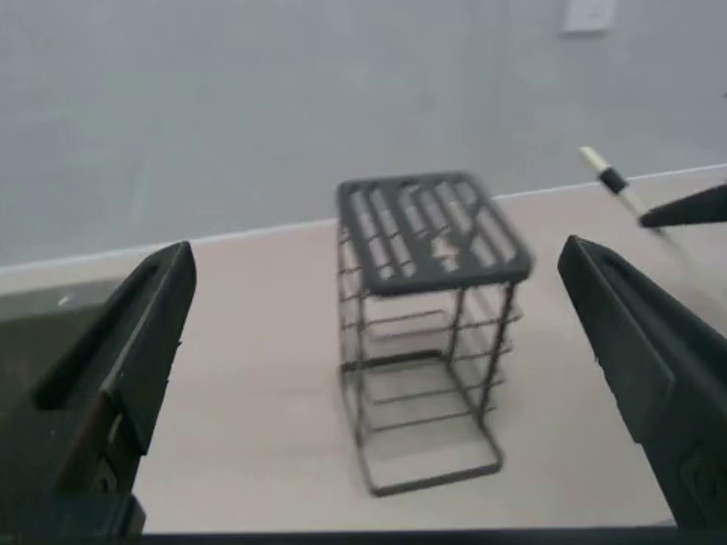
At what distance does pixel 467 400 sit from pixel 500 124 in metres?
0.540

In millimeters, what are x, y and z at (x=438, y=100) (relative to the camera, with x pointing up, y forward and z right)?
(272, 789, 118)

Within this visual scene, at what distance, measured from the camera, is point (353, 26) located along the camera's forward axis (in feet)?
2.276

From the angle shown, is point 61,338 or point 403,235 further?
point 61,338

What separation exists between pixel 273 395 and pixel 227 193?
383 millimetres

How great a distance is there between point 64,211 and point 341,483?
56.6 centimetres

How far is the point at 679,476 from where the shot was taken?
0.086 m

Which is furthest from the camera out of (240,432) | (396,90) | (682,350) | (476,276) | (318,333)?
(396,90)

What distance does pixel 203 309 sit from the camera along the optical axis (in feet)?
2.006

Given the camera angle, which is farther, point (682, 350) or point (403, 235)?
point (403, 235)

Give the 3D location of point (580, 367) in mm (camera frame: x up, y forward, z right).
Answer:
(-101, 530, 230)

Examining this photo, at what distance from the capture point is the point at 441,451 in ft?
1.395

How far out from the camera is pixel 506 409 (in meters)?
0.474

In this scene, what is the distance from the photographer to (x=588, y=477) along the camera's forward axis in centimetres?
41.0

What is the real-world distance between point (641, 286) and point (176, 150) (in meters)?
0.699

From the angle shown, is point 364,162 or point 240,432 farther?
point 364,162

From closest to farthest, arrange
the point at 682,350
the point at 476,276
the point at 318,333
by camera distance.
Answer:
the point at 682,350, the point at 476,276, the point at 318,333

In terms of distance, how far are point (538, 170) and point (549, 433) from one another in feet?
1.958

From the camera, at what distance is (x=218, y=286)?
66.0cm

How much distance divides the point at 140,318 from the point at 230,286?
1.906 ft

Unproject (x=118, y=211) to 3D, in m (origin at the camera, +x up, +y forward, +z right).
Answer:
(0.091, 0.713, -0.361)

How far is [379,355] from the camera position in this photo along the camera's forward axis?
53.1 centimetres

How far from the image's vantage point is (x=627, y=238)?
81.0 centimetres
